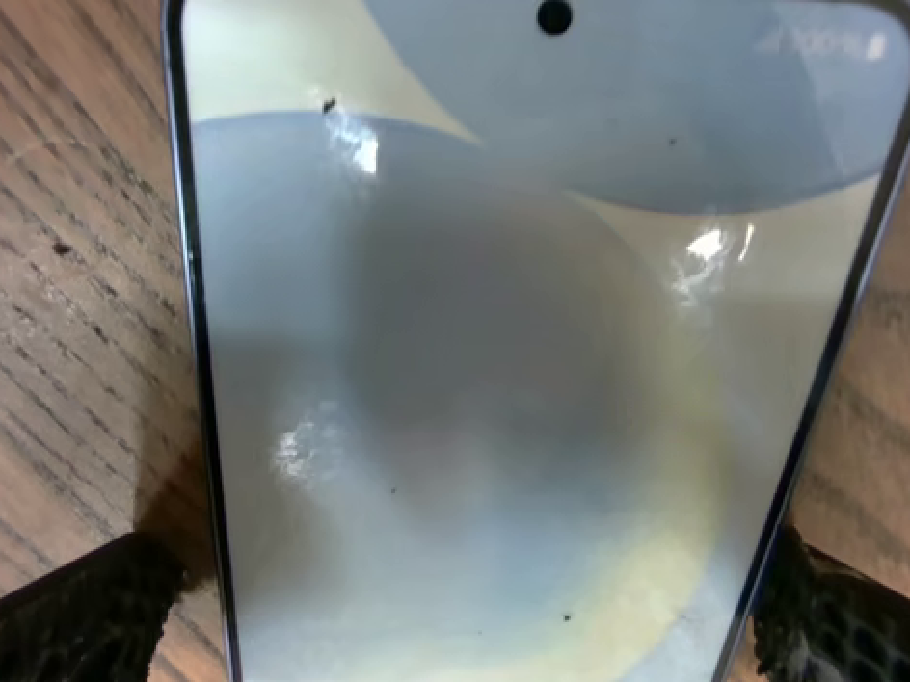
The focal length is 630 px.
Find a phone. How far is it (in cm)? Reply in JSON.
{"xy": [535, 201], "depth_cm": 7.4}
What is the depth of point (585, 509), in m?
0.091
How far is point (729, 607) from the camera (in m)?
0.098
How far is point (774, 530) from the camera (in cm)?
9.3
